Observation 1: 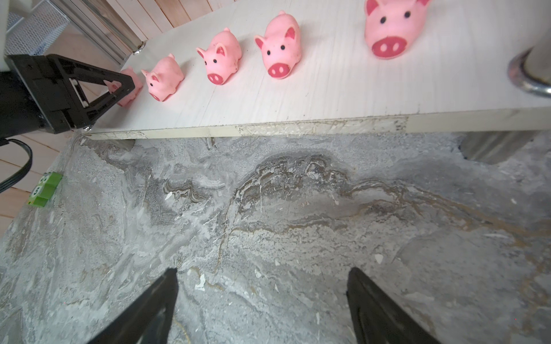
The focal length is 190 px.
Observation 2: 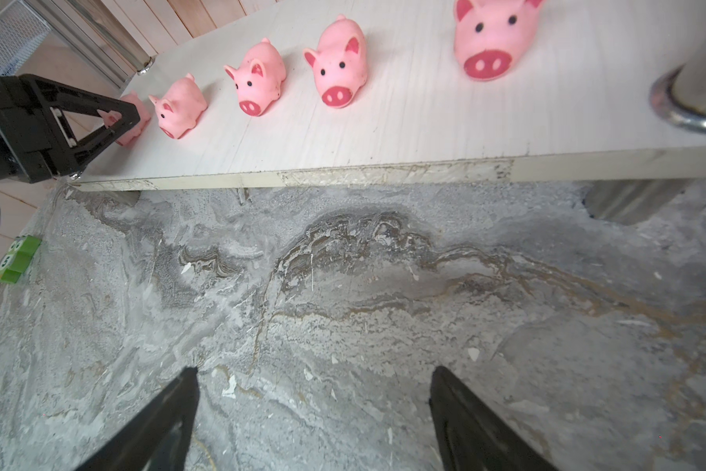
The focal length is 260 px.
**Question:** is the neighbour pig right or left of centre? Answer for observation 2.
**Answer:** left

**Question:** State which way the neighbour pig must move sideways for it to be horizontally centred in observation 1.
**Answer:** right

